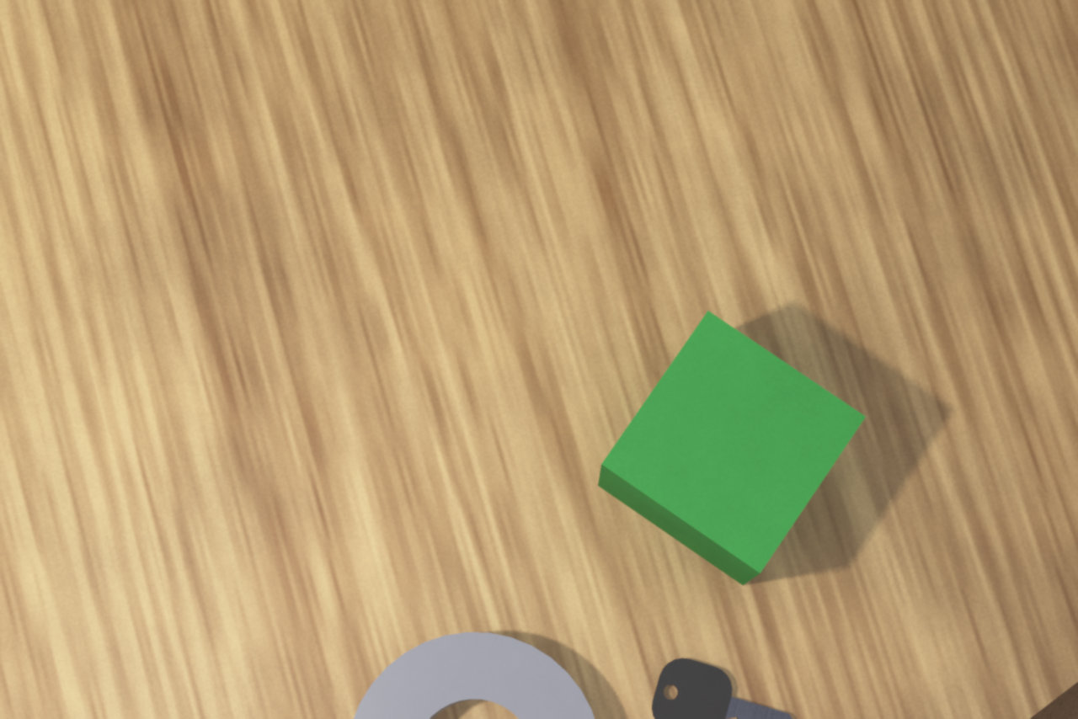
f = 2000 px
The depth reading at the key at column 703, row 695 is 53.4 cm.
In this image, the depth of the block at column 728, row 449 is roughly 50.1 cm.
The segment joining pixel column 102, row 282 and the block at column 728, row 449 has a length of 18.5 cm.
